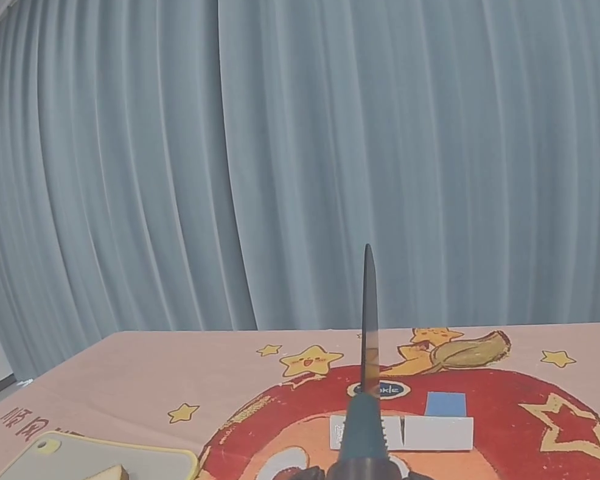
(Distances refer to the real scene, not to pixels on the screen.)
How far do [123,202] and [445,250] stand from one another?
127.5 cm

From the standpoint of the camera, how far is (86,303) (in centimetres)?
154.5

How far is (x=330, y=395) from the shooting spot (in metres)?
0.302

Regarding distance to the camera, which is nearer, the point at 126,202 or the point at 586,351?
the point at 586,351

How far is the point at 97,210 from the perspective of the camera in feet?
4.567

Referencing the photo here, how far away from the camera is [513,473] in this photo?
14.6 centimetres

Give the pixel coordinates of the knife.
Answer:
(366,368)

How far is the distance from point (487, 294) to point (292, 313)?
0.642 m

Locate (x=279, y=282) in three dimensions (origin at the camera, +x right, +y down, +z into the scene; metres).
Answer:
(-0.072, 0.141, 1.064)

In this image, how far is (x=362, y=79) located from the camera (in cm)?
86.6

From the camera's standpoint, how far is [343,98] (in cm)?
92.9

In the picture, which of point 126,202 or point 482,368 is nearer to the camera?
point 482,368

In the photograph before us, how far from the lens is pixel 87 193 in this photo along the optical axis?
139.2 centimetres

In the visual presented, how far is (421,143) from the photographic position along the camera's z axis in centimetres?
84.4

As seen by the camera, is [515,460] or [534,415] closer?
[515,460]

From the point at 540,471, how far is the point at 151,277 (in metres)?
1.449

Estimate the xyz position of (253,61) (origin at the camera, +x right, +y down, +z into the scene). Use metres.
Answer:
(-0.165, -0.579, 1.005)

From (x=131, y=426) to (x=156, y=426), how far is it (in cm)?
3.4
